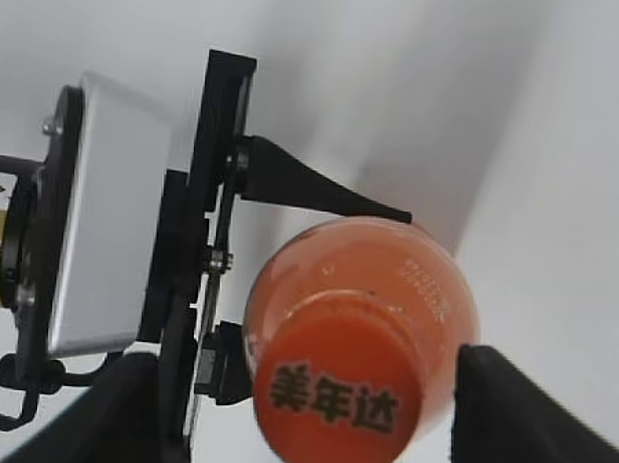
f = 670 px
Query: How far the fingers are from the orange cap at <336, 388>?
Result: 0.4 in
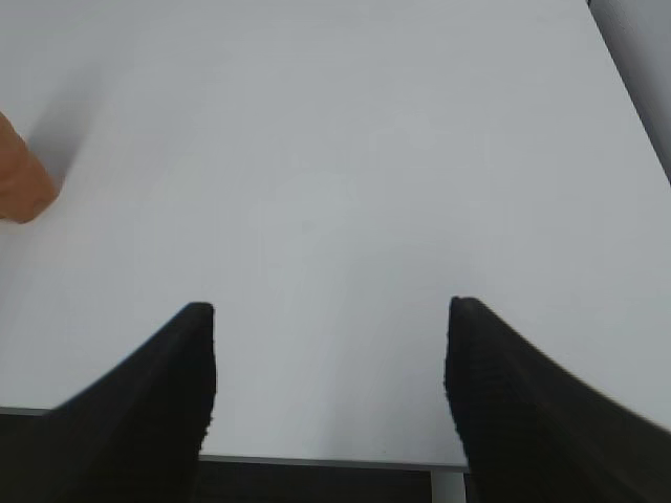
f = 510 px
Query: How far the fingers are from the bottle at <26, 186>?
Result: 16.2 in
